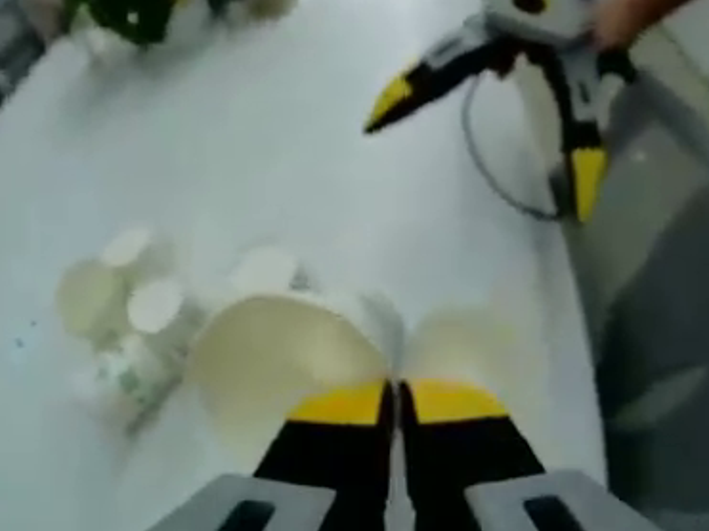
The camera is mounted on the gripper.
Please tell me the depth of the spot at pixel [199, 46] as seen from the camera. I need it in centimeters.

Estimated at 64.4 centimeters.

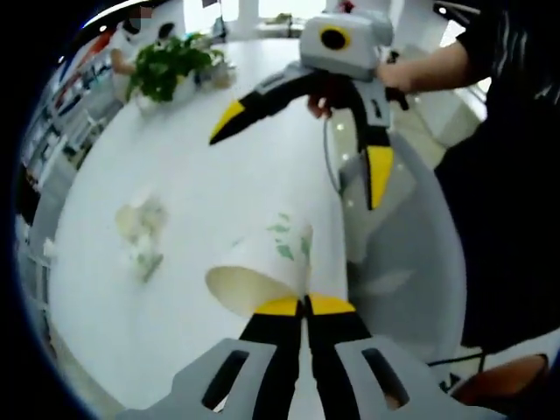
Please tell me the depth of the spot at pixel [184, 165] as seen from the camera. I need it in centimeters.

Estimated at 39.6 centimeters.

